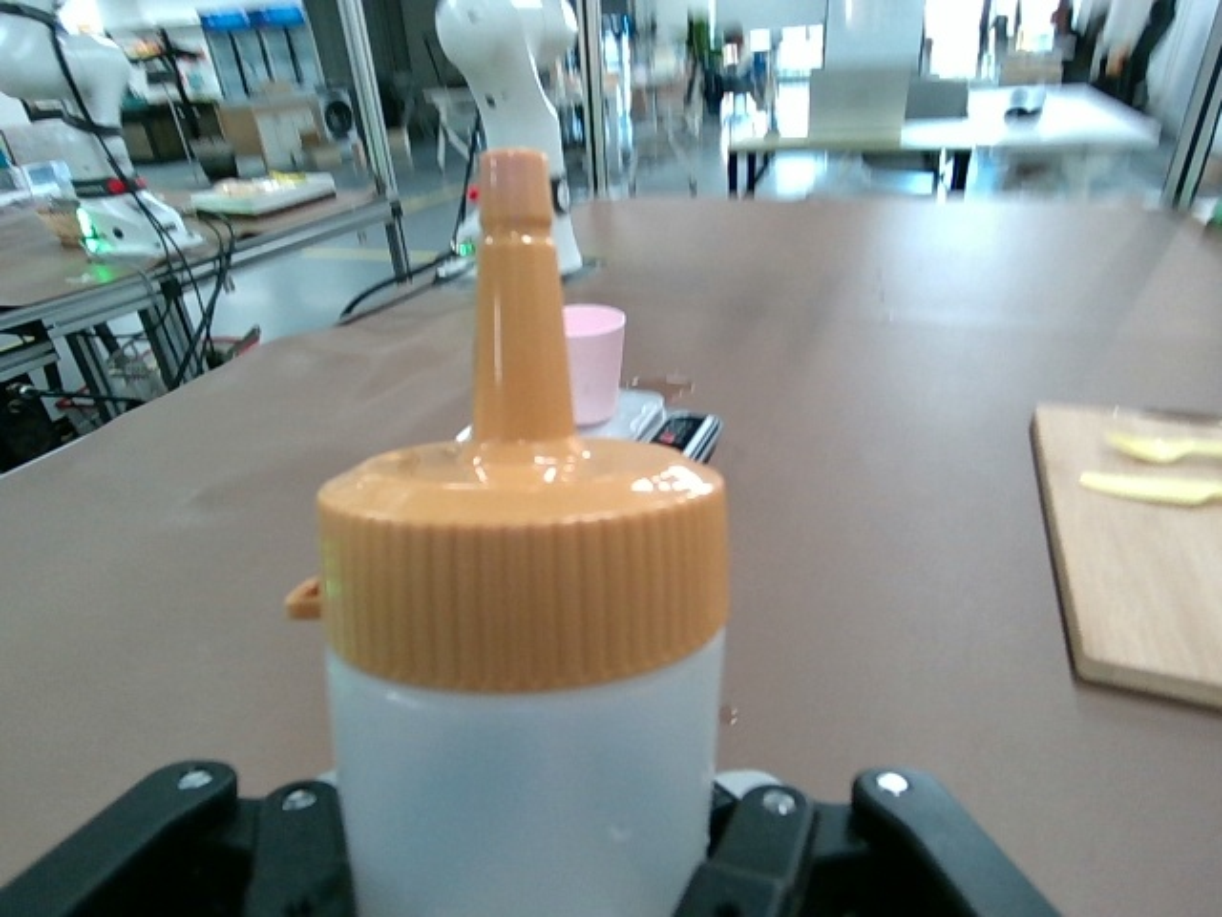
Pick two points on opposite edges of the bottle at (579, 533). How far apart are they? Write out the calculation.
Real size ≈ 4.7 cm
Endpoints: (321, 533), (724, 533)
Apparent size = 724 − 321 = 403 px
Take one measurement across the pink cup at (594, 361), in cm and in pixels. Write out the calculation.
Real size ≈ 10.1 cm
Endpoints: (594, 304), (594, 423)
Apparent size = 423 − 304 = 119 px
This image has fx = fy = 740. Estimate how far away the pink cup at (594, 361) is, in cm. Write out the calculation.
Distance from the camera = focal length × real size / apparent size = 740 × 10.1 / 119 = 62.8 cm
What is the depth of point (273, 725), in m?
0.41
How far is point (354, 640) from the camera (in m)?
0.08
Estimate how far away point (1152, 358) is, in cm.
77.3
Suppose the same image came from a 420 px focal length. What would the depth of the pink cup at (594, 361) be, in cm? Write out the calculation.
Distance from the camera = focal length × real size / apparent size = 420 × 10.1 / 119 = 35.6 cm
